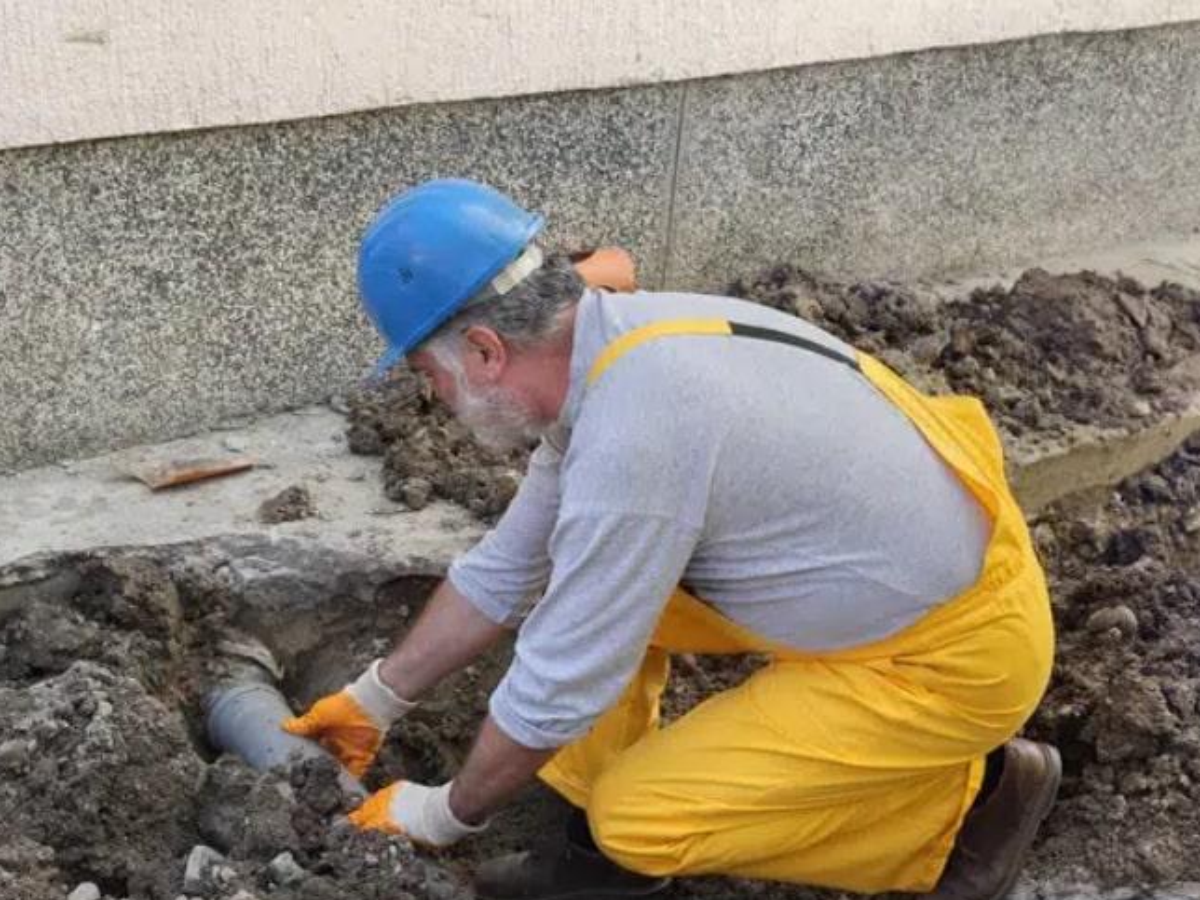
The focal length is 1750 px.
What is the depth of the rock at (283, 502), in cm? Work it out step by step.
Edges: (257, 513), (315, 504)
Real span ≈ 13.9 cm
Span in pixels = √((315 − 257)² + (513 − 504)²) = 59 px
Distance = focal length × real span / span in pixels = 1750 × 13.9 / 59 = 412.3 cm
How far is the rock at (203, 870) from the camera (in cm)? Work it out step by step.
Edges: (203, 844), (203, 895)
Real span ≈ 9.1 cm
Span in pixels = 895 − 844 = 51 px
Distance = focal length × real span / span in pixels = 1750 × 9.1 / 51 = 312.3 cm
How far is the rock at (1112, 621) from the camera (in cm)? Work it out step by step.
Edges: (1085, 621), (1138, 624)
Real span ≈ 12.5 cm
Span in pixels = √((1138 − 1085)² + (624 − 621)²) = 53 px
Distance = focal length × real span / span in pixels = 1750 × 12.5 / 53 = 412.7 cm
